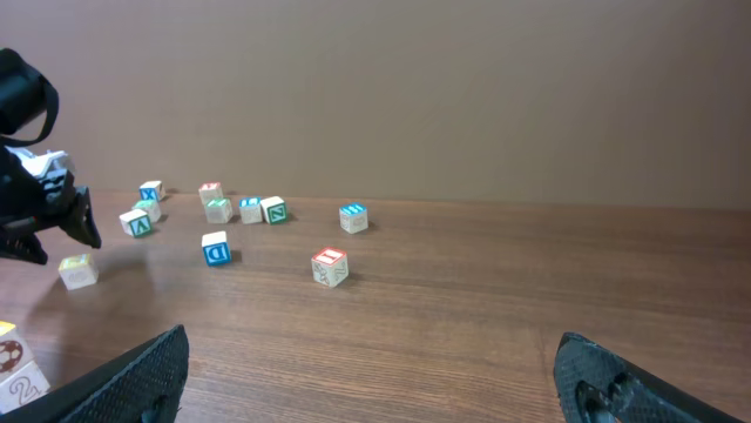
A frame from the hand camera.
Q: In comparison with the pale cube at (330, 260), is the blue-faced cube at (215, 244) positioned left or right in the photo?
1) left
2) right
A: 1
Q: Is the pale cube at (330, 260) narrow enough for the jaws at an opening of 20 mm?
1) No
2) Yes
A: 1
